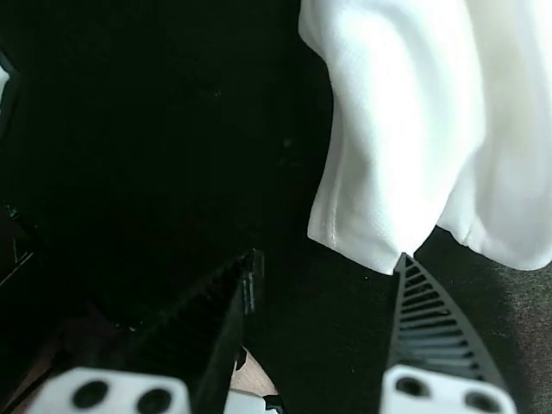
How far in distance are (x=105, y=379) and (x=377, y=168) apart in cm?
10.4

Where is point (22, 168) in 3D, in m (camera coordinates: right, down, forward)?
(-0.115, -0.015, 0.182)

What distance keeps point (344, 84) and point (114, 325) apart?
0.180 meters

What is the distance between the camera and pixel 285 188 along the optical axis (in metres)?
0.182

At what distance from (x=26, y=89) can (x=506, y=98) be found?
18.9cm

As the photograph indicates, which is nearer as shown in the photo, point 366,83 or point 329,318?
point 366,83

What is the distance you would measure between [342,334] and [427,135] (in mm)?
123

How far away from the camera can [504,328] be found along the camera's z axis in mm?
212

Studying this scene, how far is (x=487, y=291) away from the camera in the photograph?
0.202 meters

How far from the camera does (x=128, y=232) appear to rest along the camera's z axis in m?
0.194

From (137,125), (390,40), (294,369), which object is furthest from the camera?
(294,369)

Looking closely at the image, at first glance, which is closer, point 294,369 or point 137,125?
point 137,125

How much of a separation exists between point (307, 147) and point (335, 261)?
6.3 cm

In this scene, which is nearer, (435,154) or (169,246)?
(435,154)

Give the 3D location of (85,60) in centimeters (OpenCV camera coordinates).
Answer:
(-7.4, -5.6, 15.8)

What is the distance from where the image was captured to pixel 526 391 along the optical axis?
0.764ft

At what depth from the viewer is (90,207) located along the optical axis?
189 millimetres

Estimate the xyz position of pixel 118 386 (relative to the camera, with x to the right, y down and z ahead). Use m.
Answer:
(-0.029, 0.035, 0.074)

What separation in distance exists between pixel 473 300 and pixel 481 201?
69 millimetres

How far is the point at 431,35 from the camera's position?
13.0 cm

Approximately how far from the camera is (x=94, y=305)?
215 mm

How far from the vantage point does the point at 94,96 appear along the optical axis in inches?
6.53

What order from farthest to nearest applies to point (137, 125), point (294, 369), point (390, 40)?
point (294, 369) > point (137, 125) > point (390, 40)
